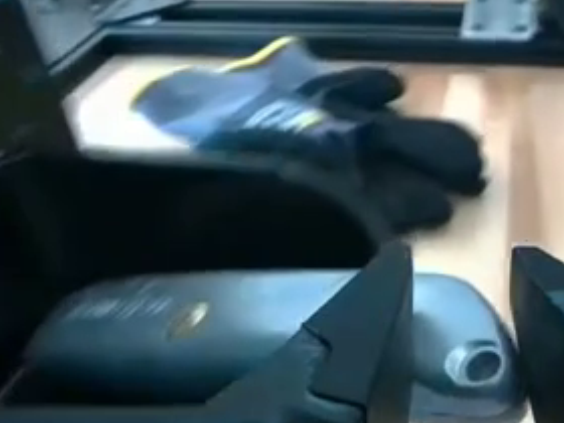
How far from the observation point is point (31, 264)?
7.61 inches

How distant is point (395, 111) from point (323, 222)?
10.38 inches

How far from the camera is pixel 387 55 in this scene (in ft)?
1.529

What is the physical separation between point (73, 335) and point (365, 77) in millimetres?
276

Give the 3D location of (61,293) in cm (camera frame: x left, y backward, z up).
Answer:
(6.0, -19.9, -2.2)

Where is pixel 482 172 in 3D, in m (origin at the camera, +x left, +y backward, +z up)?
(-0.107, -0.336, 0.021)

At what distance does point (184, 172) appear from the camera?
17.9 centimetres

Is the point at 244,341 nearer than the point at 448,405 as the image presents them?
No

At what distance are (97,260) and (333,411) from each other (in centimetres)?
15.0

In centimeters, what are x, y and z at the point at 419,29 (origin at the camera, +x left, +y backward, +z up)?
(-10.2, -46.5, 13.5)

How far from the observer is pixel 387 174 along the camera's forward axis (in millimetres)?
335

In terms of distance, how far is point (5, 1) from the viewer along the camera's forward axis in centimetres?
20.1

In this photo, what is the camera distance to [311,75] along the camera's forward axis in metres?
0.425

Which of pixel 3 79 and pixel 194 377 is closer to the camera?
pixel 194 377

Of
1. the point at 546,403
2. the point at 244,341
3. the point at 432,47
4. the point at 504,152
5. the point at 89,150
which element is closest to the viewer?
the point at 546,403

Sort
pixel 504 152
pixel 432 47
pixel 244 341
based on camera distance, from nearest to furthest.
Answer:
1. pixel 244 341
2. pixel 504 152
3. pixel 432 47

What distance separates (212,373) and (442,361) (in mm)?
61

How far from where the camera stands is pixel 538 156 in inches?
14.09

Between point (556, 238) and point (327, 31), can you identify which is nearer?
point (556, 238)

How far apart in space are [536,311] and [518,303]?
0.010 m

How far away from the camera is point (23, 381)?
0.605 ft

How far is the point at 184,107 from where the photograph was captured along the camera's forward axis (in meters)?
0.389

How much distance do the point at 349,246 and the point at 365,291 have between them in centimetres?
7.5
